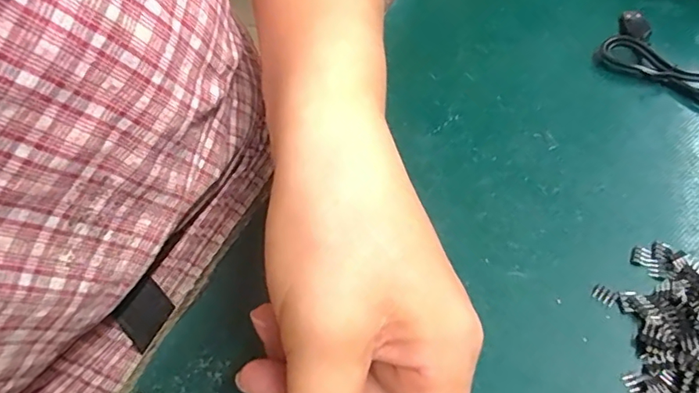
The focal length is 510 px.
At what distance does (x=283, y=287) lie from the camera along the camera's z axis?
0.517ft

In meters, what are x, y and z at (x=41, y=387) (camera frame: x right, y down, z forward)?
(-0.145, 0.091, 0.267)

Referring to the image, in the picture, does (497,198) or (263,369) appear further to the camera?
(497,198)

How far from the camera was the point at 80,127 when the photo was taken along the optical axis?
194mm

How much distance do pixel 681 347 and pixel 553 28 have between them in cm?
22.1

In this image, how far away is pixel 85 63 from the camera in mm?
184

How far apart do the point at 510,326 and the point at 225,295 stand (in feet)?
0.425

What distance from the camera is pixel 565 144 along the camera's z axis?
274mm

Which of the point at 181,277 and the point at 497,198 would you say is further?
the point at 181,277

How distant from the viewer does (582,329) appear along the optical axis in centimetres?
21.5

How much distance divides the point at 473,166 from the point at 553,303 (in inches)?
3.31

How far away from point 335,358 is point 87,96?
0.128 m

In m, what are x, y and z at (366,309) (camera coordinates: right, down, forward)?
(0.006, 0.034, 0.154)

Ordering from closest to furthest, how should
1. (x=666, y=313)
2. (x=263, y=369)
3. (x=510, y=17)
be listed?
(x=263, y=369) < (x=666, y=313) < (x=510, y=17)

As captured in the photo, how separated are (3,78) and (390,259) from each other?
0.432 feet

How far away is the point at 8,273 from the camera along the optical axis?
19.7 centimetres

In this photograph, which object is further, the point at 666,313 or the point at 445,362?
the point at 666,313

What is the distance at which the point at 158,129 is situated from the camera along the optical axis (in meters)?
0.215

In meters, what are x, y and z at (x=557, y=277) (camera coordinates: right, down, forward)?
(0.097, 0.038, 0.229)

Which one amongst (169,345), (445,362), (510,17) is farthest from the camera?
(510,17)

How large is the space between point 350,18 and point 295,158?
0.071 meters

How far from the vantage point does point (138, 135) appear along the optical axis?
212 millimetres

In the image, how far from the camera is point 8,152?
182mm
